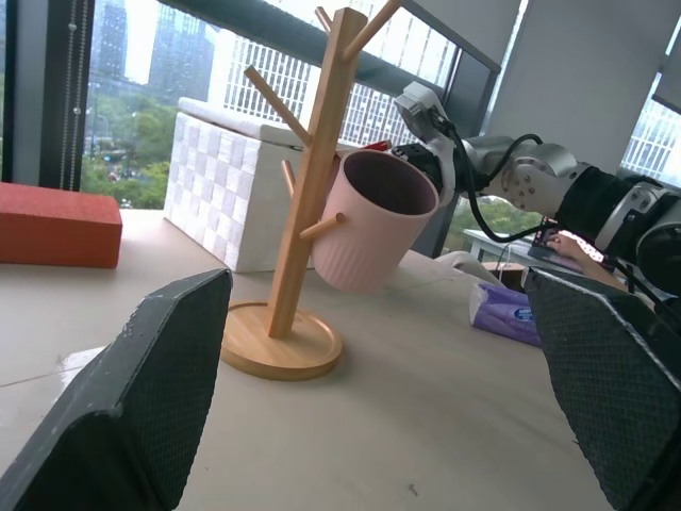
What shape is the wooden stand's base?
Round, like a disc
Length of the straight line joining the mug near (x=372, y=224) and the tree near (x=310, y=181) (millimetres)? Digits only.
62
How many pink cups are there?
One
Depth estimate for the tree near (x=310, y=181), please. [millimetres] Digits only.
329
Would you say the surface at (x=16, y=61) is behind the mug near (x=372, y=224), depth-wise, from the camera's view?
Yes.
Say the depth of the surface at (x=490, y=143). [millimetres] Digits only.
429
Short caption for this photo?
Robot arm with a cup at a wooden rack
